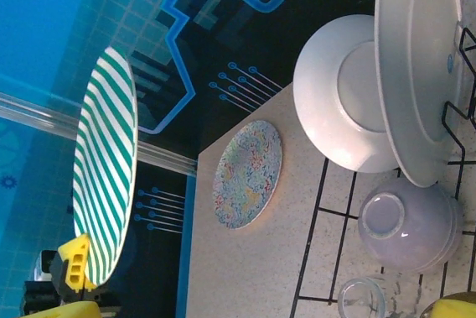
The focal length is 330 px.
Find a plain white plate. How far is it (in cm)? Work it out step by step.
Pixel: (334, 84)
Opposite edges: (327, 23), (352, 170)
Size in pixels = sqrt((352 - 327)^2 + (170 - 23)^2) = 149 px
Physical size: about 17.8 cm
Distance = focal length * physical size / size in pixels = 330 * 17.8 / 149 = 39.4 cm
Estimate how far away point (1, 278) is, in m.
0.669
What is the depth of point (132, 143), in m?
0.282
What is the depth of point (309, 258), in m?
0.543
